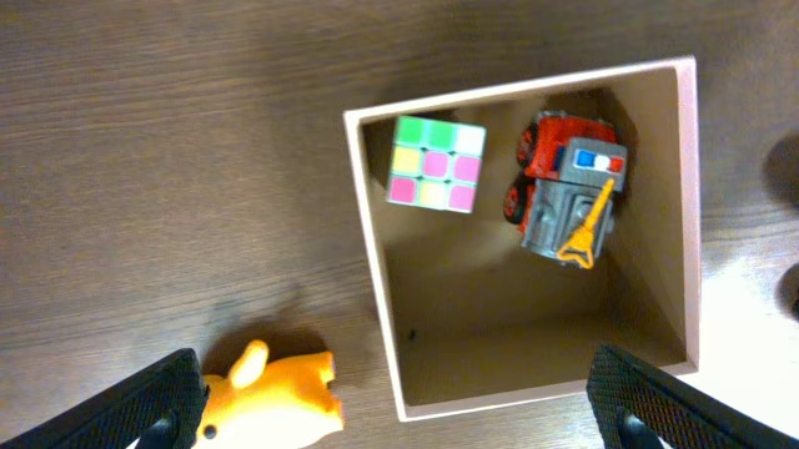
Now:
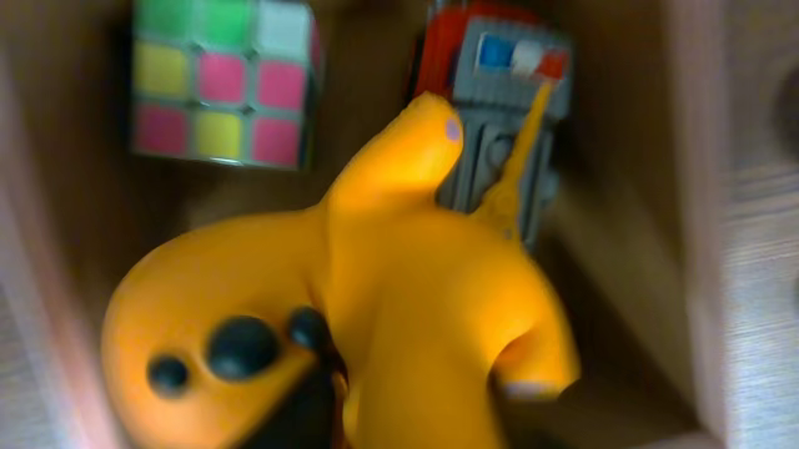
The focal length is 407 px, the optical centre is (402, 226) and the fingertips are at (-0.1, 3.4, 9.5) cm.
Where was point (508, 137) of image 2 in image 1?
[589, 202]
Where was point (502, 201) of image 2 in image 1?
[583, 237]
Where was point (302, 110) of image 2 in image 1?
[476, 182]
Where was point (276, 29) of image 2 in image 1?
[466, 140]
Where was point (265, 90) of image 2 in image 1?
[458, 171]
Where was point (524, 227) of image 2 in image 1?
[590, 249]
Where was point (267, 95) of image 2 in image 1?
[459, 174]
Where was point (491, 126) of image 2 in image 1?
[579, 195]
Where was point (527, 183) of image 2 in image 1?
[597, 228]
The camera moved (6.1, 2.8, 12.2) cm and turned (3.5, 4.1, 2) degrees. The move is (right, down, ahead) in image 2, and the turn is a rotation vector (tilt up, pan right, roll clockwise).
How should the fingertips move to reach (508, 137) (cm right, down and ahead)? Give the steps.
Same point in image 1: (589, 202)
Lens distortion: small
Without the rotation = (589, 202) rotated by (-3.5, -4.1, -2) degrees = (554, 221)
Parallax in y = 221 - 137 = 84 px
Pixels from centre = 221 - 226 = -5 px
Depth = (focal length * move down - pixels from centre * move ahead) / parallax = (407 * 2.8 - (-5) * 12.2) / 84 = (1139.6 - (-61)) / 84 = 1200.6 / 84 = 14.3 cm
Right of the camera = (x - centre x) * depth / focal length = (508 - 402) * 14.3 / 407 = 3.7 cm
Down from the camera = (y - centre y) * depth / focal length = (137 - 226) * 14.3 / 407 = -3.1 cm
From the fingertips = (right, down, depth) - fingertips = (3.7, -3.1, 14.3) - (-0.1, 3.4, 9.5) = (3.8, -6.5, 4.8) cm
Between the fingers? no
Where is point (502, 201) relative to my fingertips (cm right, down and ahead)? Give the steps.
Same point in image 1: (583, 237)
Lens distortion: small
Without the rotation = (583, 237) rotated by (-3.5, -4.1, -2) degrees = (550, 256)
Parallax in y = 256 - 201 = 55 px
Pixels from centre = 256 - 226 = 30 px
Depth = (focal length * move down - pixels from centre * move ahead) / parallax = (407 * 2.8 - 30 * 12.2) / 55 = (1139.6 - 366) / 55 = 773.6 / 55 = 14.1 cm
Right of the camera = (x - centre x) * depth / focal length = (502 - 402) * 14.1 / 407 = 3.5 cm
Down from the camera = (y - centre y) * depth / focal length = (201 - 226) * 14.1 / 407 = -0.9 cm
From the fingertips = (right, down, depth) - fingertips = (3.5, -0.9, 14.1) - (-0.1, 3.4, 9.5) = (3.6, -4.3, 4.6) cm
Between the fingers? no
